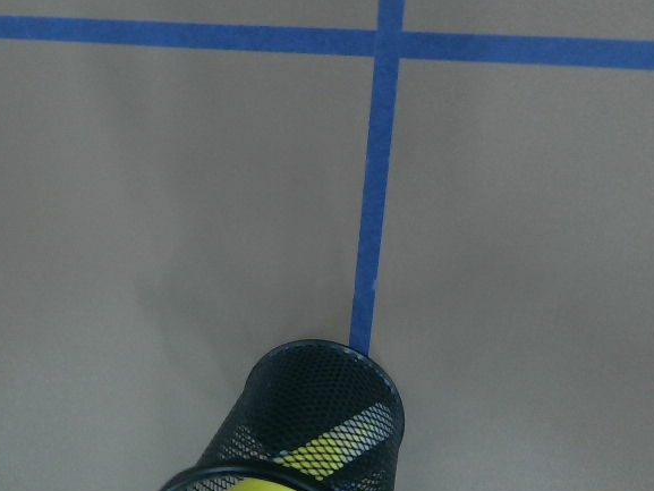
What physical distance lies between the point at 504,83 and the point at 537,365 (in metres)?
0.124

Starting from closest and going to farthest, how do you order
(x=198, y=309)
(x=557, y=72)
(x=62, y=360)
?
1. (x=557, y=72)
2. (x=198, y=309)
3. (x=62, y=360)

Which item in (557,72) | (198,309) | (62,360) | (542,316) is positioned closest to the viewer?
(557,72)

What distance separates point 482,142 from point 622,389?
0.414ft

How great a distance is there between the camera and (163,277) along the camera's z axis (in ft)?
0.856

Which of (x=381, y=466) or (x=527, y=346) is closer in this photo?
(x=381, y=466)

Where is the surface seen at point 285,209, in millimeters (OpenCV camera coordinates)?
(-19, -17, 238)

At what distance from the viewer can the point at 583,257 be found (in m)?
0.219

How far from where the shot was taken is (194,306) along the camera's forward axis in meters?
0.262

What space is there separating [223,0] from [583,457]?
0.259m

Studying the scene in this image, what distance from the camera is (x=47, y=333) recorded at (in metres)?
0.286

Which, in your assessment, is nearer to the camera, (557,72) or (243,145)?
(557,72)

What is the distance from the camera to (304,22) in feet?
0.701

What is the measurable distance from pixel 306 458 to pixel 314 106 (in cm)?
14.1

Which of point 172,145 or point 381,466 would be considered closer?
point 381,466

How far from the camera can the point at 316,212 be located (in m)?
0.236

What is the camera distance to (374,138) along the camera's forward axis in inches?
8.72

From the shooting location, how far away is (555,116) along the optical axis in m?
0.206

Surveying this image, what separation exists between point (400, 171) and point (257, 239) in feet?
0.240

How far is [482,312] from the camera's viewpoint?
23.4 cm

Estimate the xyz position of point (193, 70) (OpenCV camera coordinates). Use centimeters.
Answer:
(-5.8, -7.6, 22.8)

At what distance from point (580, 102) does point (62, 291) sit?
261mm

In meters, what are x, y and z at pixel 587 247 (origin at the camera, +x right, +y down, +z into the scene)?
(0.107, 0.001, 0.218)
